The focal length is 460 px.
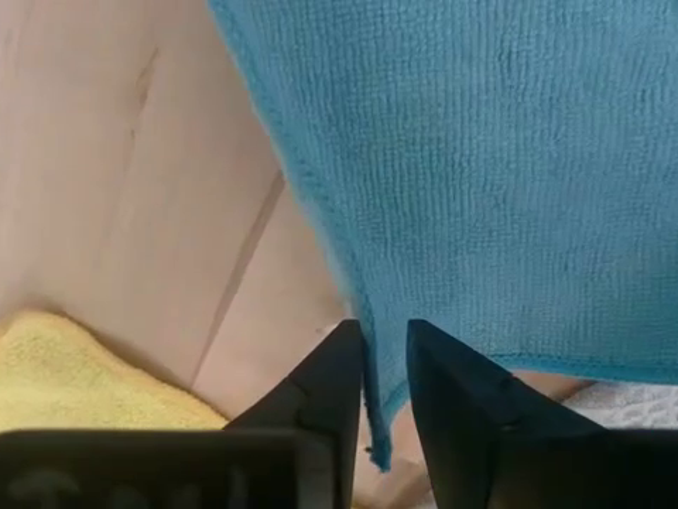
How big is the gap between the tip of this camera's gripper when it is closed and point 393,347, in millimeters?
29

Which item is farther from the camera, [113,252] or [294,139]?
[113,252]

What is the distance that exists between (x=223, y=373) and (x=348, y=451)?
3.96 inches

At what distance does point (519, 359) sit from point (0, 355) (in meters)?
0.177

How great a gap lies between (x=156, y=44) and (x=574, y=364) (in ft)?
0.480

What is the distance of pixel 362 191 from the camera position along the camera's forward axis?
123mm

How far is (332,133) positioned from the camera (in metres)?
0.118

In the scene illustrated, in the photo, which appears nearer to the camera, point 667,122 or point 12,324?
point 667,122

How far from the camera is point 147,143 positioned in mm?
129

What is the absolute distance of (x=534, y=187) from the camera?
117 mm

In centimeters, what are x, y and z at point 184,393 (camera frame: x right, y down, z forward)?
(-5.6, 5.0, 16.6)

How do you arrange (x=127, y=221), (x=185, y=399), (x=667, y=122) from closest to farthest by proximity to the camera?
(x=667, y=122) < (x=127, y=221) < (x=185, y=399)

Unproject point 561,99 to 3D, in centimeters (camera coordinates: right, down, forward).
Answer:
(5.3, -3.7, 10.8)

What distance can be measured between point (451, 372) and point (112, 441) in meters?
0.055

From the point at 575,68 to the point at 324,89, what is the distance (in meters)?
0.059

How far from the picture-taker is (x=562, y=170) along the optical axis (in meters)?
0.115

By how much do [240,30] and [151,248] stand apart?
7.0 centimetres

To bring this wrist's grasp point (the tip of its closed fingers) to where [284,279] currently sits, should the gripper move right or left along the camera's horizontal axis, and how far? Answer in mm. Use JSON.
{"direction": "left", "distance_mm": 28}

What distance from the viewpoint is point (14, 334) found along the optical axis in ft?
0.518

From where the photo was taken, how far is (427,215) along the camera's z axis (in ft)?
0.405

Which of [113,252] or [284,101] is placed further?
[113,252]

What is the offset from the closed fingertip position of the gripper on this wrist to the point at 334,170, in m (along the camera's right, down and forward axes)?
(-0.012, -0.041, 0.013)

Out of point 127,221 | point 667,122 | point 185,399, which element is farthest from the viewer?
point 185,399

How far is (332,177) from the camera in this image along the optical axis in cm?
12.3

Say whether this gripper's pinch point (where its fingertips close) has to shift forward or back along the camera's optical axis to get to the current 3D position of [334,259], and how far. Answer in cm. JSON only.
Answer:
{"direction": "forward", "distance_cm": 2.7}

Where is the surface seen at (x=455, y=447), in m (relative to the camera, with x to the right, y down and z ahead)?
(0.019, 0.031, 0.072)

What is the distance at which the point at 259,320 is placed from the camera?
0.150m
